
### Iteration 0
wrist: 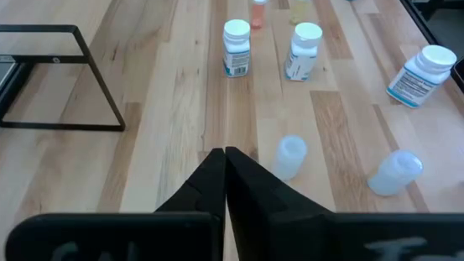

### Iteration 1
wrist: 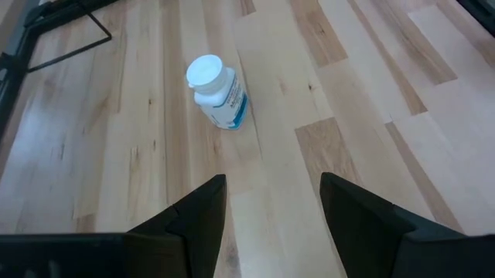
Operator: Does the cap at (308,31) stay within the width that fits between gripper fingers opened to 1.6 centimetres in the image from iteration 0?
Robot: no
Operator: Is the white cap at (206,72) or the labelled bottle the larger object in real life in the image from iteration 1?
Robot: the labelled bottle
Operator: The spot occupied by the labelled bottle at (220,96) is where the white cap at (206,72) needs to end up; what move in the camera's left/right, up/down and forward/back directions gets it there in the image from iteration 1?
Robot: right: 1.2 centimetres, down: 2.2 centimetres, forward: 1.2 centimetres
